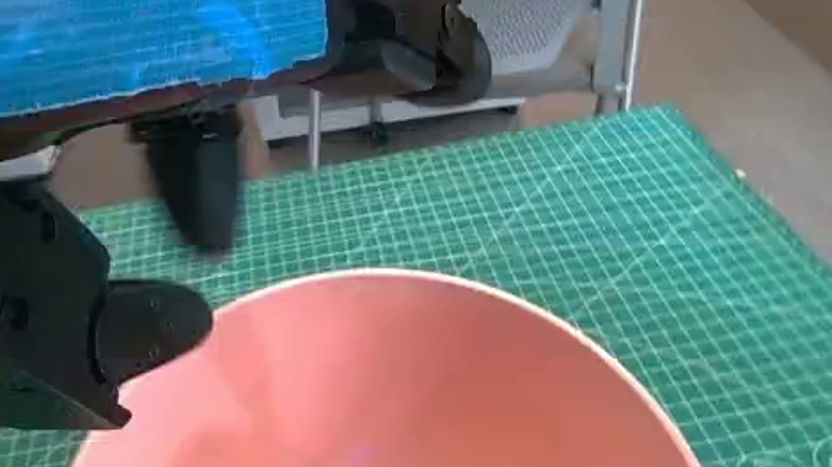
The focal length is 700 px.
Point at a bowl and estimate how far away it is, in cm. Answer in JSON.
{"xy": [346, 400], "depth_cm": 28.6}
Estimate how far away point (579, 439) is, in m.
0.242
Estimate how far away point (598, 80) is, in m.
1.071
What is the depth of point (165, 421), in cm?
25.2
